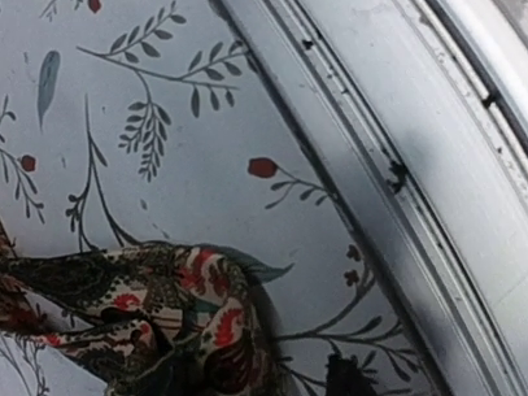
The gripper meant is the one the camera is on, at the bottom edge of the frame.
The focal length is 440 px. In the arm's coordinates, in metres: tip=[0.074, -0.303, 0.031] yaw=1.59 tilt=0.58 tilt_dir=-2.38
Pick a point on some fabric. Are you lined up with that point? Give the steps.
Fabric: at (157, 303)
Going straight down, the gripper lands at: (267, 367)
Gap right in the picture ≈ -0.042 m
Gap up in the picture ≈ 0.006 m
Picture right, in the arm's axes = (cos(yaw), sin(yaw)) = (cos(1.59), sin(1.59)) = (-0.019, 1.000)
Picture up, in the arm's axes = (-sin(yaw), cos(yaw)) = (-1.000, -0.019)
Move = gap right * picture right + gap up * picture up = -0.042 * (-0.019, 1.000) + 0.006 * (-1.000, -0.019) = (-0.005, -0.042) m
Target = tip + move = (0.074, -0.303) + (-0.005, -0.042) = (0.069, -0.345) m
Length of the move = sqrt((-0.005)^2 + (-0.042)^2) = 0.042 m
Lined up (within 0.02 m)? 0.042 >= 0.02, so no
